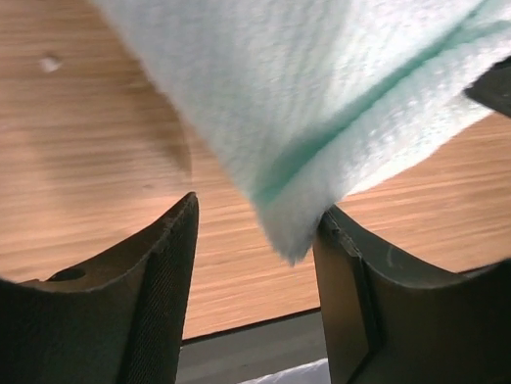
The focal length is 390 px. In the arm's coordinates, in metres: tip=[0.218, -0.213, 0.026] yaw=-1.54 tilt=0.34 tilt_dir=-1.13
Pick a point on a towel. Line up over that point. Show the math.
Towel: at (318, 46)
Where the gripper would land: (257, 204)
Gap right in the image ≈ 0.020 m
Gap up in the image ≈ 0.061 m
Image right, in the arm's axes = (cos(yaw), sin(yaw)) = (cos(-1.54), sin(-1.54)) = (0.031, -1.000)
Image up, in the arm's axes = (-sin(yaw), cos(yaw)) = (1.000, 0.031)
Move = gap right × image right + gap up × image up = 0.020 × (0.031, -1.000) + 0.061 × (1.000, 0.031) = (0.062, -0.018) m
New position = tip + move = (0.218, -0.213) + (0.062, -0.018) = (0.280, -0.231) m
Length of the move = √(0.062² + (-0.018)²) = 0.065 m
Already lined up (within 0.02 m)? 0.065 ≥ 0.02, so no
